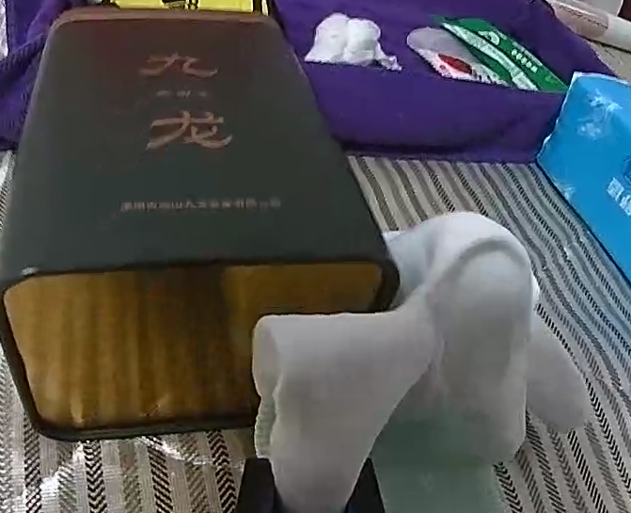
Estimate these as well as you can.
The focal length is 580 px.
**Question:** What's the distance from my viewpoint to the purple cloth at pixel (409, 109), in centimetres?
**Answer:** 23.5 cm or so.

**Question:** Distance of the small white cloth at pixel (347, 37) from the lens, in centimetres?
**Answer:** Roughly 27.7 cm from the viewpoint.

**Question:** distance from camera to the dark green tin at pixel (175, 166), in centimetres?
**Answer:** I'd say 11.5 cm.

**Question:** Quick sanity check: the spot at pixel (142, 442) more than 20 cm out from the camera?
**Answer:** No.

